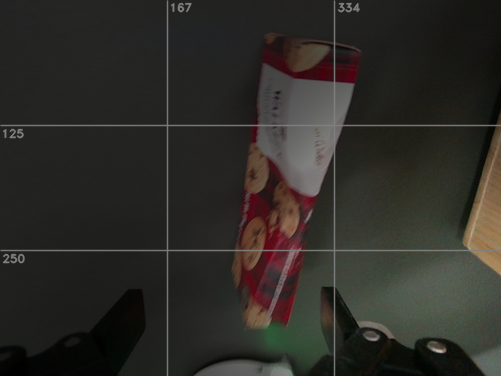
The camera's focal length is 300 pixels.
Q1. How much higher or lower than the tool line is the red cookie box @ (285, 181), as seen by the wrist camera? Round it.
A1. 5 centimetres up.

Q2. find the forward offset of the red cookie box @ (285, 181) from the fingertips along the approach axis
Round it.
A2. 7 centimetres.

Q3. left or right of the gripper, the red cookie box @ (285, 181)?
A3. Right.

